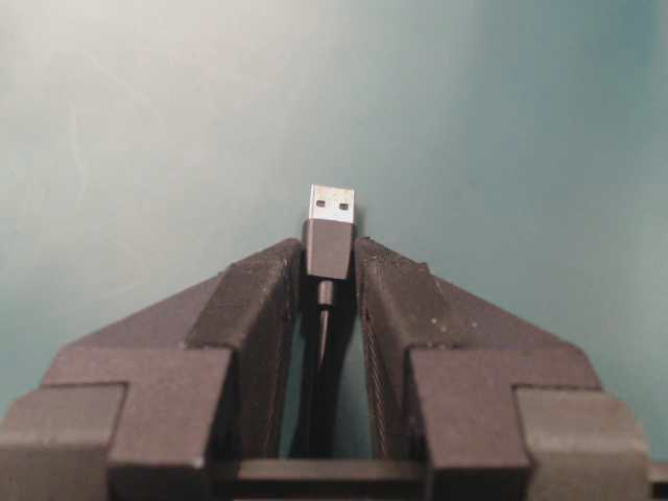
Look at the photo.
<question>Let me know the depth of pixel <506, 285>.</question>
<answer>Approx. 0.153 m.</answer>
<question>quick q: pixel <409, 185> under 0.2 m from the cam?</question>
<answer>Yep.</answer>
<question>What distance is pixel <411, 162> from the camera at?</question>
<answer>Approx. 0.168 m.</answer>
<question>Give me the range from the camera to pixel <510, 84>.</question>
<answer>Approx. 0.178 m.</answer>
<question>Could you tell me how far apart pixel <510, 84> and pixel <577, 235> really are?</question>
<answer>Approx. 0.046 m.</answer>
<question>Along the viewing direction, how far away is pixel <498, 90>?</question>
<answer>Approx. 0.177 m.</answer>
<question>What's the distance from my viewpoint to pixel <640, 225>?</question>
<answer>Approx. 0.161 m.</answer>
